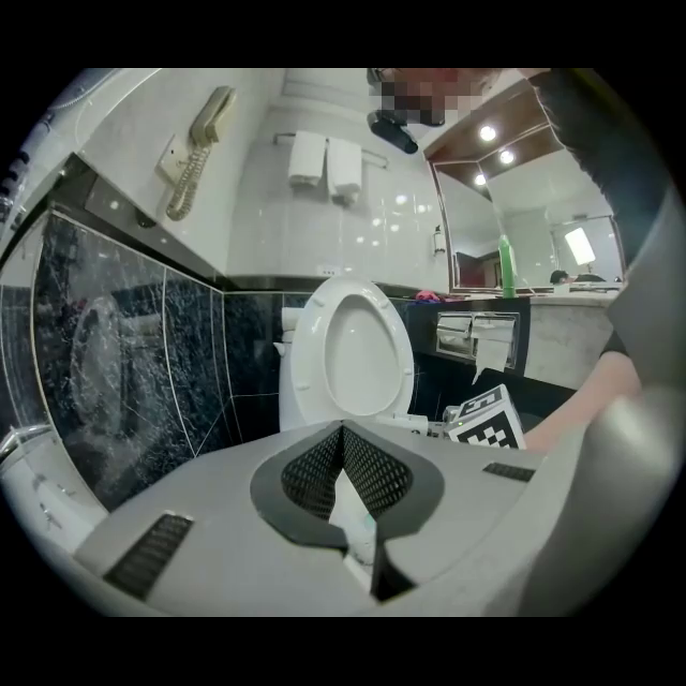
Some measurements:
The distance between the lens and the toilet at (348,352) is 45.2cm.
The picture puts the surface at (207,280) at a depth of 37.9cm.
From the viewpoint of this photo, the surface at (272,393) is 61.2cm away.
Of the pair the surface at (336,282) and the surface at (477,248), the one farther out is the surface at (477,248).
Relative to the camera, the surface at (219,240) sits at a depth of 41.7cm.
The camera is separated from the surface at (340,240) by 62.4cm.
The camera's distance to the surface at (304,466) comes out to 6.5cm.
